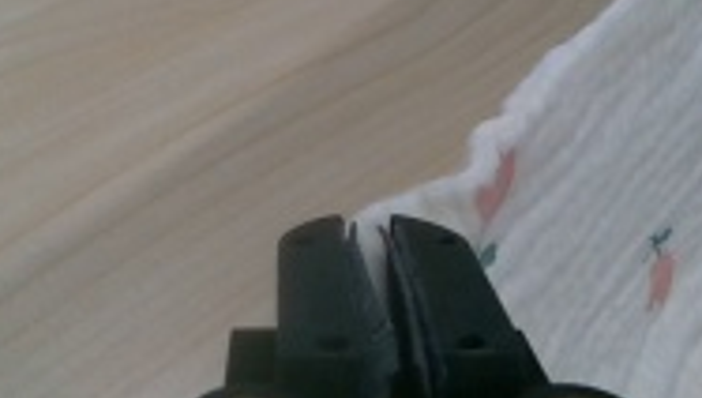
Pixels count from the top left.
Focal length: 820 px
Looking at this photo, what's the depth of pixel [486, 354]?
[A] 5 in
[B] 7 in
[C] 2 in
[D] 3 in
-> D
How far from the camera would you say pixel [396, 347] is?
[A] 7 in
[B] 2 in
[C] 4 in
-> C
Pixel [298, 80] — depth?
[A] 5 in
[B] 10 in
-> B
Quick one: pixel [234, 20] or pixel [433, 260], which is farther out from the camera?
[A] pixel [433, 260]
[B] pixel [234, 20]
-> B
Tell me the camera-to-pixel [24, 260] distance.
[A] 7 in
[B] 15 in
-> A
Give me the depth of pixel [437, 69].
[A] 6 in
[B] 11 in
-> B
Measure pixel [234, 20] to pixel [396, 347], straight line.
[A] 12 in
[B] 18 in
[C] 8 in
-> C
